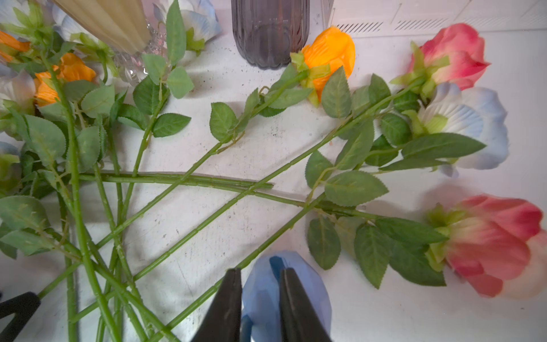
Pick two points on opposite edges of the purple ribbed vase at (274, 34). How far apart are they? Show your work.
True span: about 10.0 cm
Edges: (233, 34), (308, 34)
Span in the image = 308 - 233 = 75 px
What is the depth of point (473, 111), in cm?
17.6
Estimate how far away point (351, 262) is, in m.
0.197
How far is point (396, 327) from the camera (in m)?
0.179
